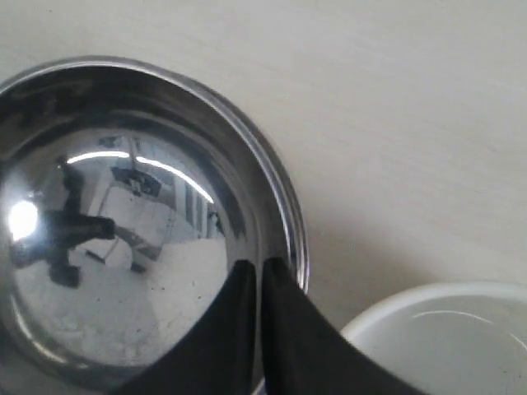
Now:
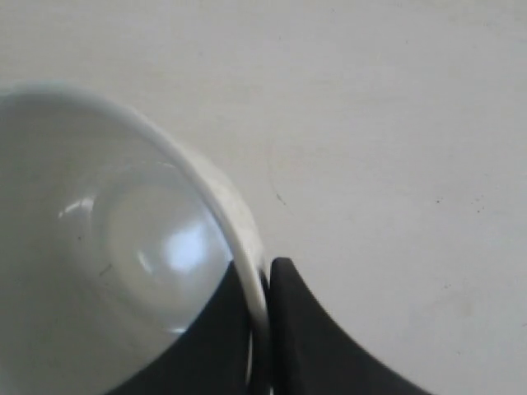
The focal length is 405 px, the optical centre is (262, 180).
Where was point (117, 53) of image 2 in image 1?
[464, 123]
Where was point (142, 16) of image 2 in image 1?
[506, 87]
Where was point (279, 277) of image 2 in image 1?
on the gripper
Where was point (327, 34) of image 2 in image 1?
out of view
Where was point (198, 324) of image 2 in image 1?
on the gripper
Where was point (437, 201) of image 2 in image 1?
out of view
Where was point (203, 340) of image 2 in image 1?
on the gripper
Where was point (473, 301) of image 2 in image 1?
out of view
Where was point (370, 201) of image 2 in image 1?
out of view
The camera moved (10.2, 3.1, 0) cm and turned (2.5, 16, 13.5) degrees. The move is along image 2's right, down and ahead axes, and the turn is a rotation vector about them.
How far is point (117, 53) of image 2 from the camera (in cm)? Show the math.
Match in image 1: (464, 123)
Lens distortion: small
Corrected for the turn = (464, 123) rotated by (-2.5, -16, -13.5) degrees = (323, 116)
Parallax in x = 323 − 117 = 206 px
Pixels from centre = 323 − 262 = 61 px
Depth = (focal length × move right − pixels from centre × move ahead) ÷ parallax = (405 × 10.2 − 61 × 0) ÷ 206 = (4131 − 0) ÷ 206 = 4131 ÷ 206 = 20.1 cm
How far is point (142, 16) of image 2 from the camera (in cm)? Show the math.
Match in image 1: (506, 87)
Lens distortion: small
Corrected for the turn = (506, 87) rotated by (-2.5, -16, -13.5) degrees = (348, 79)
Parallax in x = 348 − 142 = 206 px
Pixels from centre = 348 − 262 = 86 px
Depth = (focal length × move right − pixels from centre × move ahead) ÷ parallax = (405 × 10.2 − 86 × 0) ÷ 206 = (4131 − 0) ÷ 206 = 4131 ÷ 206 = 20.1 cm
